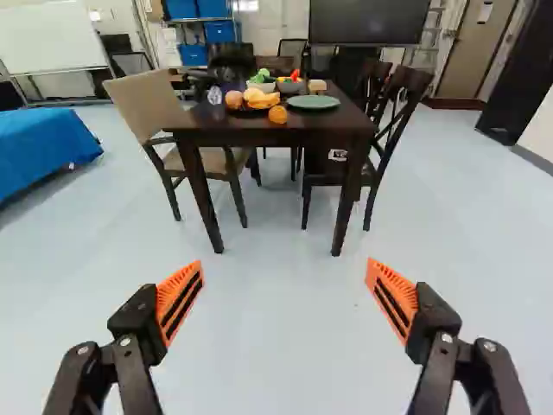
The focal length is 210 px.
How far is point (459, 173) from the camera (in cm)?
195.0
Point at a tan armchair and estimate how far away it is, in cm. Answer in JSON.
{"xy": [151, 104], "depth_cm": 105.2}
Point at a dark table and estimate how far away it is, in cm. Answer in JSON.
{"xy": [259, 137], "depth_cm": 74.3}
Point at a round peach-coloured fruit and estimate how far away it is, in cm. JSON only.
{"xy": [232, 99], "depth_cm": 89.1}
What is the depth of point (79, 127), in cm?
196.8
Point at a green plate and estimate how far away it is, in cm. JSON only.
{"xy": [314, 101], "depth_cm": 98.6}
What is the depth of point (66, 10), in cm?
312.5
